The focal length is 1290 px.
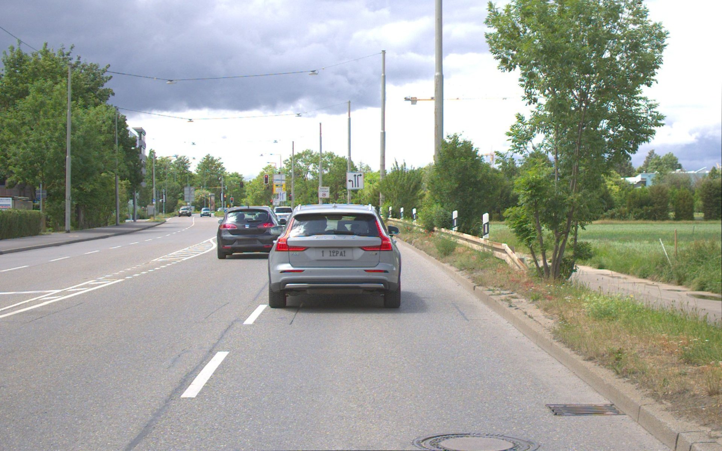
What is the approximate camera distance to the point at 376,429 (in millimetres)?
8823

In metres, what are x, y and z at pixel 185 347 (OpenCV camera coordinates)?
(-1.84, 1.34, 13.74)

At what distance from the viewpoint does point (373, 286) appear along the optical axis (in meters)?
16.8

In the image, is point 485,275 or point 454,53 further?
point 454,53

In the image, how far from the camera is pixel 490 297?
20.0 metres

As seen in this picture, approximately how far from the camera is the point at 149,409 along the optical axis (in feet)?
31.6

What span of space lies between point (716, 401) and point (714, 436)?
2.44 feet

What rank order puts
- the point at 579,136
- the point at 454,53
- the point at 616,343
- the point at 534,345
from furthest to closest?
1. the point at 454,53
2. the point at 579,136
3. the point at 534,345
4. the point at 616,343

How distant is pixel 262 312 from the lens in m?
18.2

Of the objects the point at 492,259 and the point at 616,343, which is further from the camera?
the point at 492,259

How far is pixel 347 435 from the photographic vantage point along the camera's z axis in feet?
28.3

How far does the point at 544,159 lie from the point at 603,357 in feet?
32.3

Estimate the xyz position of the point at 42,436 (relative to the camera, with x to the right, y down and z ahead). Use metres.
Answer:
(-2.07, 1.40, 8.44)

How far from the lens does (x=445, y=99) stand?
43112mm

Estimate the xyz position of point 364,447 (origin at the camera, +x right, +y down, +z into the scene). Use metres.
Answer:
(0.04, 1.44, 8.22)

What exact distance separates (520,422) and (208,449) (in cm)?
231

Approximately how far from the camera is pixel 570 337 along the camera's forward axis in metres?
12.9

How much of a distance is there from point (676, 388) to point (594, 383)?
1752 millimetres

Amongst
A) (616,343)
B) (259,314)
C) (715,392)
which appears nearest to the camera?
(715,392)

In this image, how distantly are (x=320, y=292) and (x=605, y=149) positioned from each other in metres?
5.00

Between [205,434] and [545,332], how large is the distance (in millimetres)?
6420

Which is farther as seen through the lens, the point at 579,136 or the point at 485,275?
the point at 485,275

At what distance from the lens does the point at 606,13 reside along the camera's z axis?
18.4 metres
